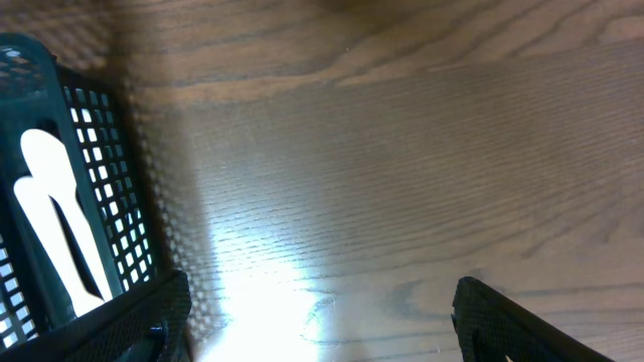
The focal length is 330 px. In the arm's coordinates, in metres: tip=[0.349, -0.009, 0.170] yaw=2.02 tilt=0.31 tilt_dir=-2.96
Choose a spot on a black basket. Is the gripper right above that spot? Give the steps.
Black basket: pixel (54, 102)
Where the gripper would land: (301, 192)
Gap right in the picture: about -0.135 m
Gap up in the picture: about 0.064 m
Picture right, in the arm's axes = (cos(yaw), sin(yaw)) = (cos(2.02), sin(2.02)) = (-0.434, 0.901)
Picture up, in the arm's axes = (-sin(yaw), cos(yaw)) = (-0.901, -0.434)
Move = gap right * picture right + gap up * picture up = -0.135 * (-0.434, 0.901) + 0.064 * (-0.901, -0.434) = (0.001, -0.149) m
Goal = tip + move = (0.349, -0.009) + (0.001, -0.149) = (0.350, -0.158) m
Length of the move = sqrt(0.001^2 + (-0.149)^2) = 0.149 m
Lined up (within 0.02 m)? 0.149 >= 0.02, so no
